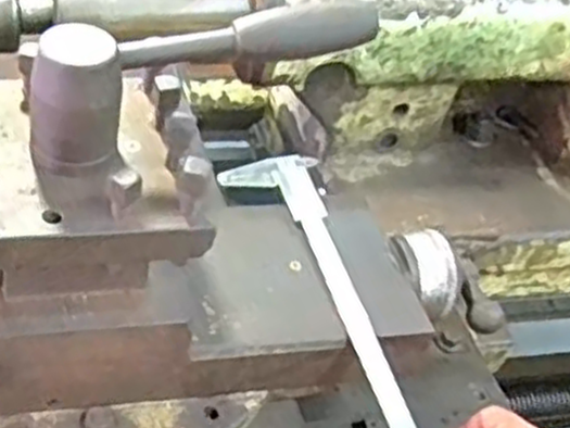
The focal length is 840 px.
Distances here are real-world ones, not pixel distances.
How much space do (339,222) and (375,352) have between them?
0.128 meters

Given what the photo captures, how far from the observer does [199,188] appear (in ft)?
1.462

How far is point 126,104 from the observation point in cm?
52.1

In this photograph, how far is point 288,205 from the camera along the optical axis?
2.133 feet

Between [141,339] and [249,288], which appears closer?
[141,339]

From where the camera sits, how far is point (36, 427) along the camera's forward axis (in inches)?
21.02

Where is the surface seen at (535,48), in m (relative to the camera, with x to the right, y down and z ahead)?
(0.215, -0.144, 0.797)

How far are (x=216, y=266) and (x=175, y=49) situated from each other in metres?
0.191

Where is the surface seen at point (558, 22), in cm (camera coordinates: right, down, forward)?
(23.0, -16.3, 78.5)

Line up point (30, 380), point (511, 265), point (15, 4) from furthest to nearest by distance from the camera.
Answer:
point (511, 265), point (15, 4), point (30, 380)

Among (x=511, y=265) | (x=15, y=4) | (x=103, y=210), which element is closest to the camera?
(x=103, y=210)

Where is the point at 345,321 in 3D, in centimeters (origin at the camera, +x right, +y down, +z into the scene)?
(4.0, 7.3, 58.2)

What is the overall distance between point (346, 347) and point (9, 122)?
0.863 ft

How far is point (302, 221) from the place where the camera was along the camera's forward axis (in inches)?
25.28

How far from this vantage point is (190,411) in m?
0.563

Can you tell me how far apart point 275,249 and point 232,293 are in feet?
0.181

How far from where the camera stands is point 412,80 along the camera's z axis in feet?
2.585

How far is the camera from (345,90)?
77.9cm

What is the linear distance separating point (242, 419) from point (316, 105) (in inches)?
12.93

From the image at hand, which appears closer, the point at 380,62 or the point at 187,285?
the point at 187,285

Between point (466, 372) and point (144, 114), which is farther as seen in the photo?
point (466, 372)

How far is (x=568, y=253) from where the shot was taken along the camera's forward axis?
2.809ft

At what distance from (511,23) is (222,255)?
0.345 metres
